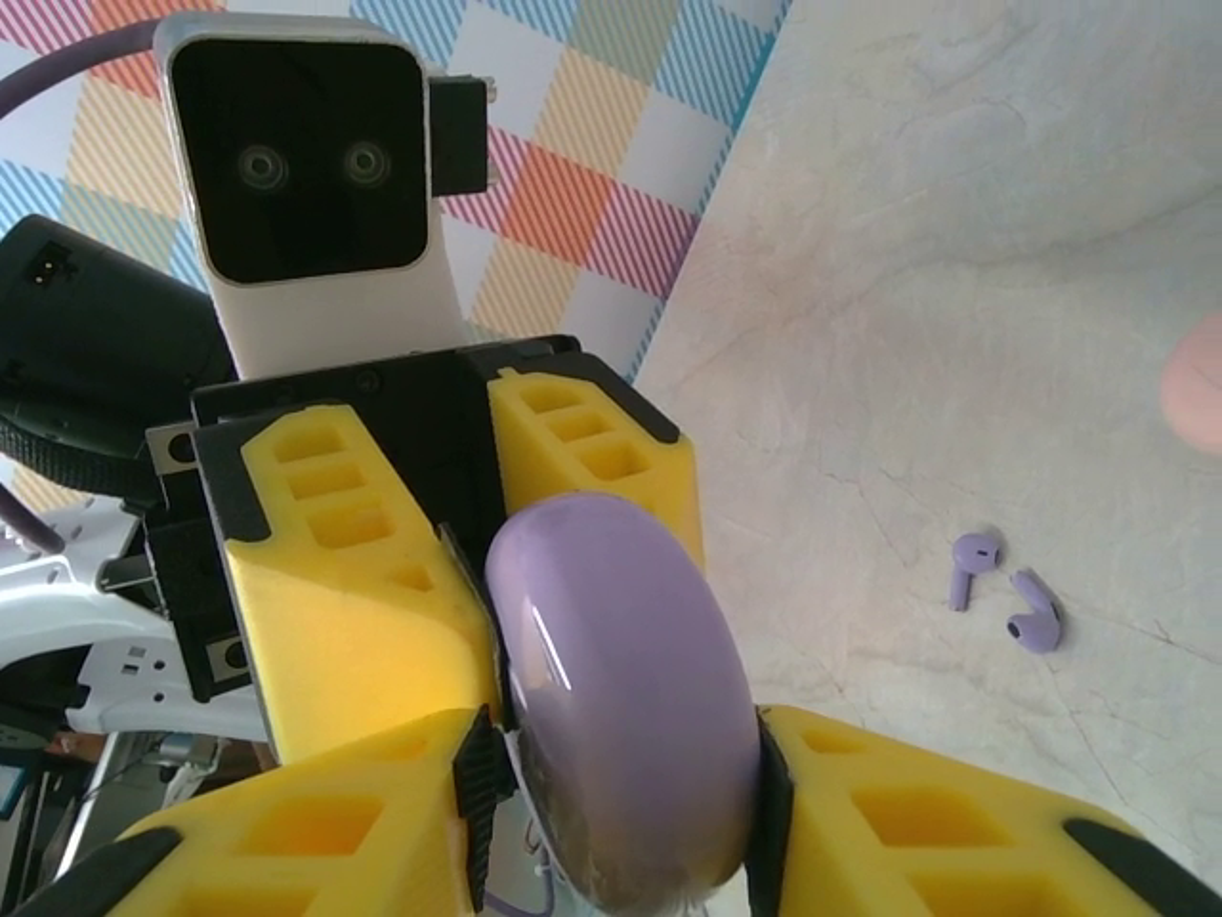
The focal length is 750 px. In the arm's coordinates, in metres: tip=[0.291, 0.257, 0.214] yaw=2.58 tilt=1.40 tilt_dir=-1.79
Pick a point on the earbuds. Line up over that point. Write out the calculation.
Earbuds: at (1033, 618)
Spot straight below the gripper: (614, 744)
Offset right in the picture ≈ -0.055 m (as if seen from straight overhead; perspective puts the point's pixel right of the landing spot)
Offset up in the picture ≈ 0.097 m
Picture right, in the arm's axes = (cos(yaw), sin(yaw)) = (cos(2.58), sin(2.58)) = (-0.846, 0.533)
Picture up, in the arm's axes = (-sin(yaw), cos(yaw)) = (-0.533, -0.846)
Move = offset right · picture right + offset up · picture up = -0.055 · (-0.846, 0.533) + 0.097 · (-0.533, -0.846) = (-0.005, -0.111) m
Target = tip + move = (0.291, 0.257) + (-0.005, -0.111) = (0.286, 0.146) m
Length of the move = √((-0.005)² + (-0.111)²) = 0.111 m
Lined up before the move (within 0.02 m)? 0.111 ≥ 0.02, so no
